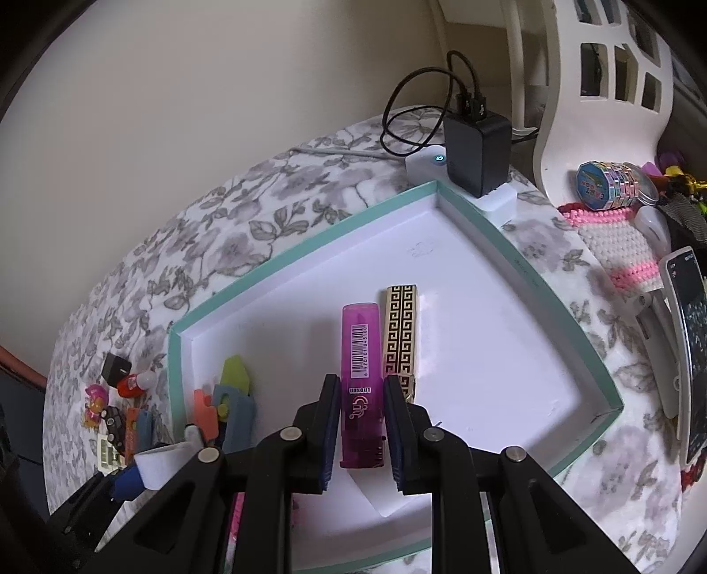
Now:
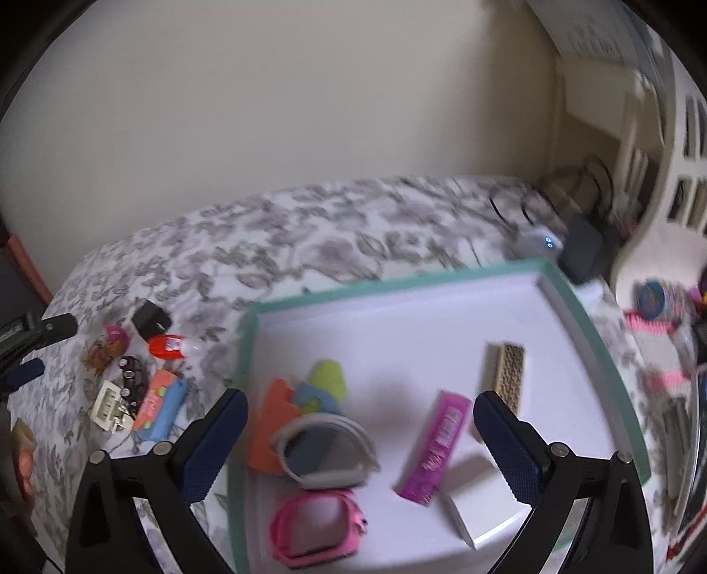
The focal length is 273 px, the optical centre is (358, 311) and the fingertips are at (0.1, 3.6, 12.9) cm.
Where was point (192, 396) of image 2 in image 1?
[157, 421]
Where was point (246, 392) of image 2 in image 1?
[182, 406]
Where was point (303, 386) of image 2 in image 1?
[216, 387]
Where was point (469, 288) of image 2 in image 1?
[357, 237]
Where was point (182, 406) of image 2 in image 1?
[153, 432]
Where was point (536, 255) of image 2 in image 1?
[426, 177]
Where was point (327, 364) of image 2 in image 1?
[230, 361]
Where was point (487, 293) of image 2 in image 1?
[377, 236]
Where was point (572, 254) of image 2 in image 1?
[458, 164]
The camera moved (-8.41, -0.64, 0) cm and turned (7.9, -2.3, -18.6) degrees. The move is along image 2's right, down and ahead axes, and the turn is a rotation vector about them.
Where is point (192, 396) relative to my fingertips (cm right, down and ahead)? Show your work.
Match in image 1: (157, 421)
Lens distortion: too large to triangulate
Estimated depth ≈ 21.0 cm
Right of the camera ≈ -15.5 cm
Down from the camera ≈ 7.9 cm
From the fingertips = (right, down, depth) - fingertips = (-15.5, 7.9, 21.0) - (0.1, 3.6, 12.9) = (-15.6, 4.3, 8.1) cm
Between the fingers? no
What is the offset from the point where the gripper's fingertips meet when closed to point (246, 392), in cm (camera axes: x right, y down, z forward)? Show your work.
Match in image 1: (182, 406)
Lens distortion: too large to triangulate
Estimated depth ≈ 19.0 cm
Right of the camera ≈ -8.6 cm
Down from the camera ≈ 6.2 cm
From the fingertips = (right, down, depth) - fingertips = (-8.6, 6.2, 19.0) - (0.1, 3.6, 12.9) = (-8.7, 2.6, 6.1) cm
Between the fingers? no
